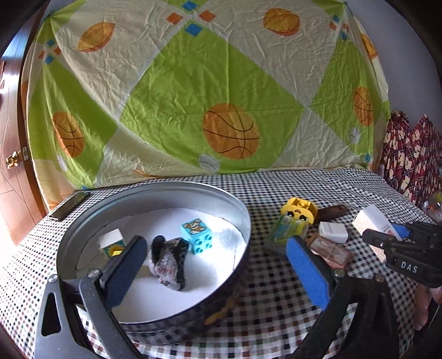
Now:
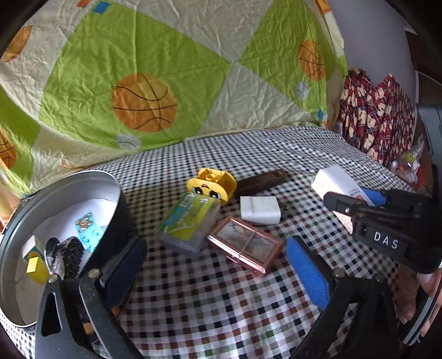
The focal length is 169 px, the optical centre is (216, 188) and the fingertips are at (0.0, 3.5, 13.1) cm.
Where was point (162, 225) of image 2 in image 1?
[271, 236]
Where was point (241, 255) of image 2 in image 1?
[328, 259]
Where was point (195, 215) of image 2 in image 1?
[295, 231]
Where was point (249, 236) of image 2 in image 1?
[331, 248]
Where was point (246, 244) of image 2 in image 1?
[329, 253]
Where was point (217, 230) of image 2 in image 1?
[310, 243]
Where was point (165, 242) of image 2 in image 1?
[269, 250]
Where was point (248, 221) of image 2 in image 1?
[327, 239]
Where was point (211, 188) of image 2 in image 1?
[302, 213]
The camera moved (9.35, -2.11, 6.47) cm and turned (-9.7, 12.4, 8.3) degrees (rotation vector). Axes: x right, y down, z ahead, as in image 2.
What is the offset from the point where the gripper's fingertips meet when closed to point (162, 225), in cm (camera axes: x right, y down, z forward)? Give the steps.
Same point in image 1: (271, 236)
Lens distortion: too large to triangulate
Depth by eye ≈ 17.7 cm
Right of the camera ≈ -5.9 cm
Down from the camera ≈ 4.1 cm
From the fingertips = (right, down, depth) − fingertips = (-5.9, 4.1, 17.7) − (0.0, 3.5, 13.1) = (-5.9, 0.6, 4.6) cm
If I closed now, would that point be between the fingertips? no
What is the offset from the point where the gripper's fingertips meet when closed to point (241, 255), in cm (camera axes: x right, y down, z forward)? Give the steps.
Same point in image 1: (328, 259)
Lens distortion: too large to triangulate
Depth by eye ≈ 15.3 cm
Right of the camera ≈ 2.5 cm
Down from the camera ≈ 6.4 cm
From the fingertips = (right, down, depth) − fingertips = (2.5, 6.4, 15.3) − (0.0, 3.5, 13.1) = (2.5, 2.9, 2.2) cm
If I closed now, would that point be between the fingertips? no
